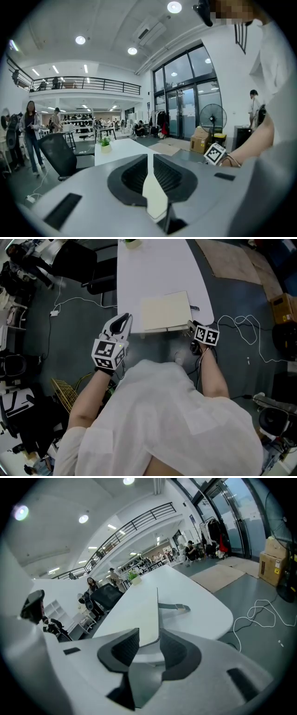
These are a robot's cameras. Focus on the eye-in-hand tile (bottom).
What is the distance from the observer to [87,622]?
91.83 inches

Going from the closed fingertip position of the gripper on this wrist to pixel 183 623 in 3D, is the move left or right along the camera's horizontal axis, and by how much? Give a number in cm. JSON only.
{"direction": "right", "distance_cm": 9.7}

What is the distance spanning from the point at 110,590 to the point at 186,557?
360.7 cm

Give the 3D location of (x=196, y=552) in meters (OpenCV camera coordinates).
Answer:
(2.208, -2.000, 2.625)

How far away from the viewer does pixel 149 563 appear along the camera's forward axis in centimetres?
295.2

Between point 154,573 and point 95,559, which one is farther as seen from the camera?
point 95,559

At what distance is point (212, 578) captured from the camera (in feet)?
4.168

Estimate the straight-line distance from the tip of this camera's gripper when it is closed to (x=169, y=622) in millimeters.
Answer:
110

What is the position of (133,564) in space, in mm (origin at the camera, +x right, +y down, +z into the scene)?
(-1097, -2040, 4409)

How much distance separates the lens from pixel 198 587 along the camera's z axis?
25.0 cm

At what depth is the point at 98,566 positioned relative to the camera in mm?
4407

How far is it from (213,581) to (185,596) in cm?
160.6

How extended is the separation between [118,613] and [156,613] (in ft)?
0.935

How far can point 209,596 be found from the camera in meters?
0.183

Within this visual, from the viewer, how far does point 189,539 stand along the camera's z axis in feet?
9.883

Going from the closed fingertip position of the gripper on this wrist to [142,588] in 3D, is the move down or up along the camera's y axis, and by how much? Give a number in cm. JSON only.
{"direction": "up", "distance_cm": 10.2}

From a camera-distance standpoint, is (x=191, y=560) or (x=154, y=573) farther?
(x=191, y=560)

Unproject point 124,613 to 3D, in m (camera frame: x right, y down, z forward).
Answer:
(-0.137, 0.106, 0.369)

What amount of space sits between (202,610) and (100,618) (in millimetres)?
3809

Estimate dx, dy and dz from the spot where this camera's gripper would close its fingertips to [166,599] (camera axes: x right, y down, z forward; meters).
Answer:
(0.080, -0.030, 0.185)

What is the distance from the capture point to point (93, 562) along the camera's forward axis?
4.485 meters

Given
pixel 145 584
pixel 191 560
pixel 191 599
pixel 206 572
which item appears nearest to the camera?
pixel 191 599

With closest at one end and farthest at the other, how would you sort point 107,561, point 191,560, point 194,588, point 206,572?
point 194,588
point 206,572
point 191,560
point 107,561

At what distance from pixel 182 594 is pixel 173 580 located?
0.188 m

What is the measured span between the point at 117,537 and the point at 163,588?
5229 millimetres

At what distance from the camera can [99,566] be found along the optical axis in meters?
4.436

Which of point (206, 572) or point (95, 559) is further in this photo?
point (95, 559)
